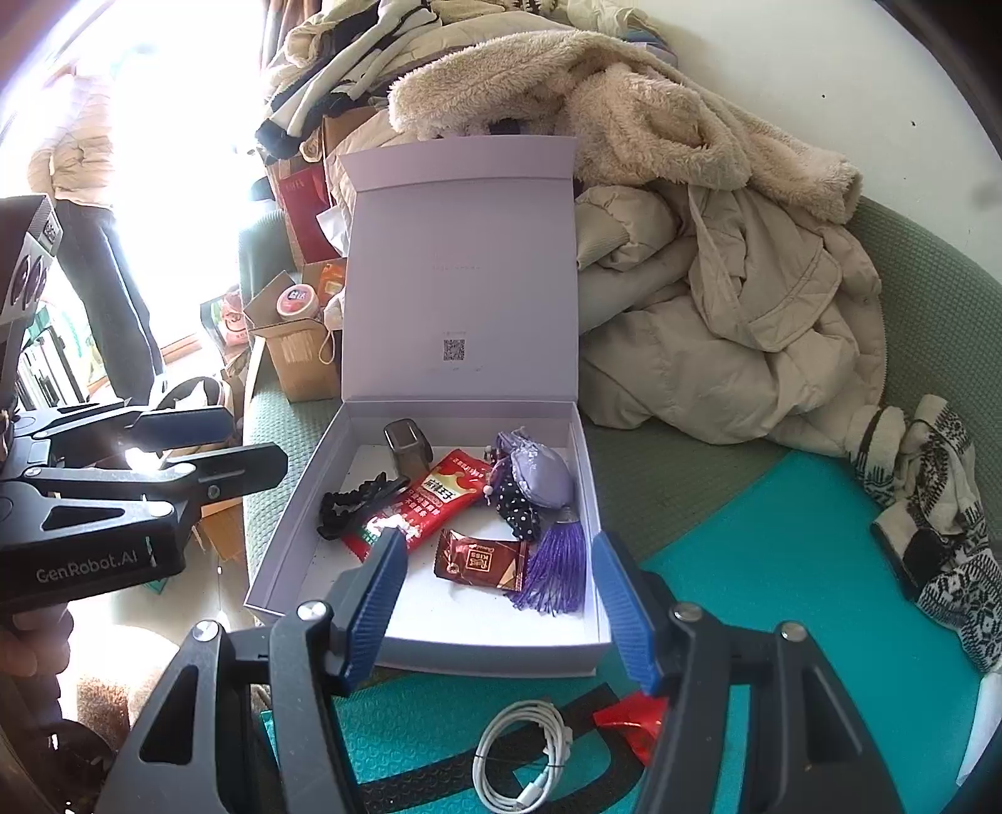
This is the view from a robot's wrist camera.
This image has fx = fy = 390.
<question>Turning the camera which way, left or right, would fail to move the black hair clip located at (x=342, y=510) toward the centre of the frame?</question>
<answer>right</answer>
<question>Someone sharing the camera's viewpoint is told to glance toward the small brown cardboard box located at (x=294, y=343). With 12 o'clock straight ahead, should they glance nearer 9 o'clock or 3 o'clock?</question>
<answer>9 o'clock</answer>
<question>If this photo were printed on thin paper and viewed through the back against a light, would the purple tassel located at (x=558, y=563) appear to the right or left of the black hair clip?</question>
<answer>left</answer>
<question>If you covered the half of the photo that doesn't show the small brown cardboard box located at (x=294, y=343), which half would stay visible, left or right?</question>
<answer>left</answer>
